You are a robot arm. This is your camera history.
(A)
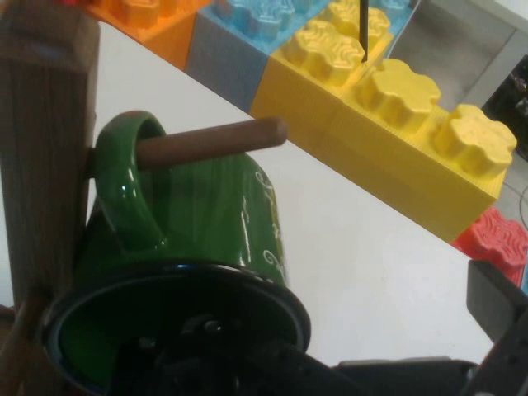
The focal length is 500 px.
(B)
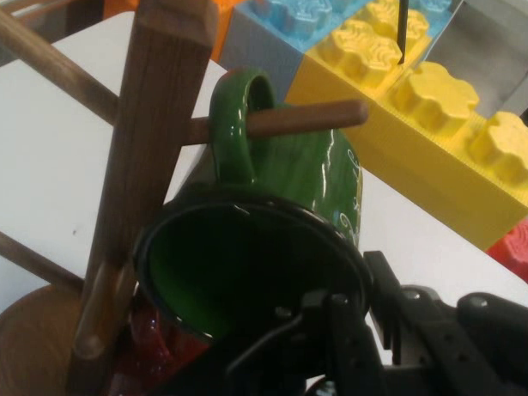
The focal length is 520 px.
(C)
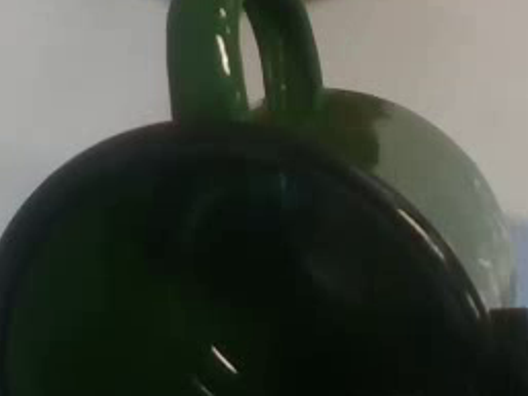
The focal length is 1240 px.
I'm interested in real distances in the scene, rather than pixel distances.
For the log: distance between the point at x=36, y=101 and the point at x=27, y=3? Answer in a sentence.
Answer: From the point at x=36, y=101 to the point at x=27, y=3 it is 37 mm.
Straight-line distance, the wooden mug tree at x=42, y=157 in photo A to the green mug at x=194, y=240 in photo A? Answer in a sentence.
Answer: Measured point to point, the wooden mug tree at x=42, y=157 in photo A and the green mug at x=194, y=240 in photo A are 49 mm apart.
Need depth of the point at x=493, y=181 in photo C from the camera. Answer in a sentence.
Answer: The point at x=493, y=181 in photo C is at a depth of 417 mm.
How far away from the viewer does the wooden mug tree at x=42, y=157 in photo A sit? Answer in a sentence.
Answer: The camera is separated from the wooden mug tree at x=42, y=157 in photo A by 131 mm.
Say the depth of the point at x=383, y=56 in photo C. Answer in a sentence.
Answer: The point at x=383, y=56 in photo C has a depth from the camera of 427 mm.
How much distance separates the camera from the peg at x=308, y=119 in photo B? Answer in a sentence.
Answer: Measured from the camera, the peg at x=308, y=119 in photo B is 162 mm away.
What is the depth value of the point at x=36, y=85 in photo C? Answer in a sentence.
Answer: Seen from the camera, the point at x=36, y=85 in photo C lies at a depth of 443 mm.
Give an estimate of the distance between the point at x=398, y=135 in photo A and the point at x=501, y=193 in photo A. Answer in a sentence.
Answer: The straight-line distance between the point at x=398, y=135 in photo A and the point at x=501, y=193 in photo A is 1002 mm.
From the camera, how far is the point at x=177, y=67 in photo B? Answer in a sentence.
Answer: From where the picture was taken, the point at x=177, y=67 in photo B is about 136 mm away.
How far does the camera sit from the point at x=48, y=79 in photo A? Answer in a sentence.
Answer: The z-distance from the camera to the point at x=48, y=79 in photo A is 111 mm.
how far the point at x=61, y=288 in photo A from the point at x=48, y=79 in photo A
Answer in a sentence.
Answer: Measured in 3D, the distance from the point at x=61, y=288 in photo A to the point at x=48, y=79 in photo A is 103 mm.
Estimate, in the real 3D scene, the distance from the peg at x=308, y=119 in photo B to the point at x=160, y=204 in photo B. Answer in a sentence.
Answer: The segment joining the peg at x=308, y=119 in photo B and the point at x=160, y=204 in photo B has a length of 65 mm.
